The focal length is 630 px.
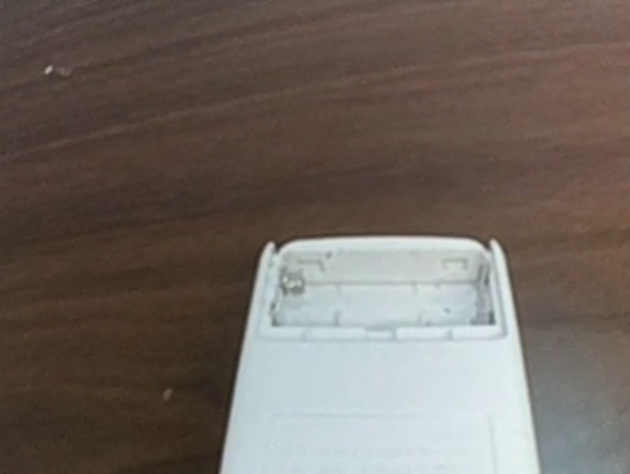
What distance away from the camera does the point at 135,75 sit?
8.04 inches

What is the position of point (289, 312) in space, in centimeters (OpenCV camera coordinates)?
(-0.5, 1.5, 12.4)

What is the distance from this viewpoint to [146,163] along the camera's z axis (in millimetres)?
181

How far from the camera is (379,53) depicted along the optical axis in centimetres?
19.3

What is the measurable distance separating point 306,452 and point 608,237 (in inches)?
3.82

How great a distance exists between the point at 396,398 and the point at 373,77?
114mm

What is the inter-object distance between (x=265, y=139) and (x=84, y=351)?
0.255 feet

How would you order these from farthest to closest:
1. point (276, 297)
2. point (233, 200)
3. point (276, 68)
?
point (276, 68)
point (233, 200)
point (276, 297)

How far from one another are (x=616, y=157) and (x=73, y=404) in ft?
0.51

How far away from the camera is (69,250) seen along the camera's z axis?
0.17 m

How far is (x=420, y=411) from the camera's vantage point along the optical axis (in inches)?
3.89

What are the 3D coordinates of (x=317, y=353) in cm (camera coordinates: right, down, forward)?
(0.0, 2.1, 11.0)

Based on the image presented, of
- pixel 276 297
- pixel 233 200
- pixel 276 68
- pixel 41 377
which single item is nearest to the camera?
pixel 276 297

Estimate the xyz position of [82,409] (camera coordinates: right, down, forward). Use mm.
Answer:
(-56, 41, 141)

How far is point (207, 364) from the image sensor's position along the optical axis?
143mm

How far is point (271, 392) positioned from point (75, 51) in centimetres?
17.1

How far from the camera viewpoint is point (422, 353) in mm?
108

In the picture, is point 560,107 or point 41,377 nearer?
point 41,377

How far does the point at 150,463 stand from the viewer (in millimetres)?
132

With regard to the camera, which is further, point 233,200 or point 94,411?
point 233,200

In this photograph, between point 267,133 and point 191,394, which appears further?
point 267,133

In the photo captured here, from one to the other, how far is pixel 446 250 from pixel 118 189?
0.10 metres

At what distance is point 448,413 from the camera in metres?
0.10
